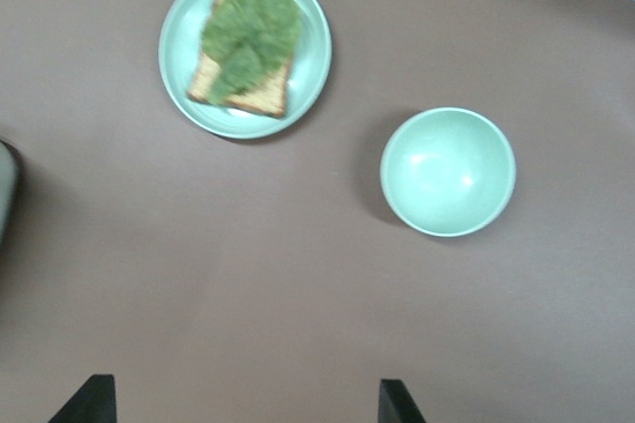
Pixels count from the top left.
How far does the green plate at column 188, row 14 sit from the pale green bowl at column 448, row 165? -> 35.3 cm
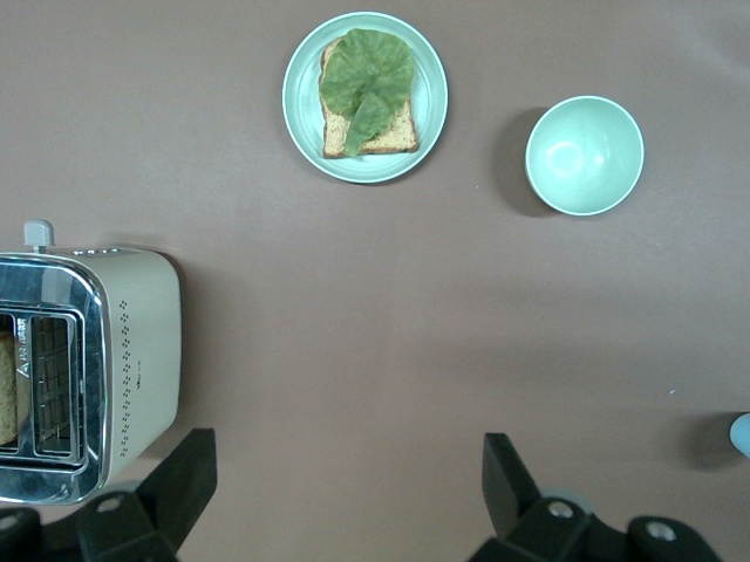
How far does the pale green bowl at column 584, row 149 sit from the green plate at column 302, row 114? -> 35.0 cm
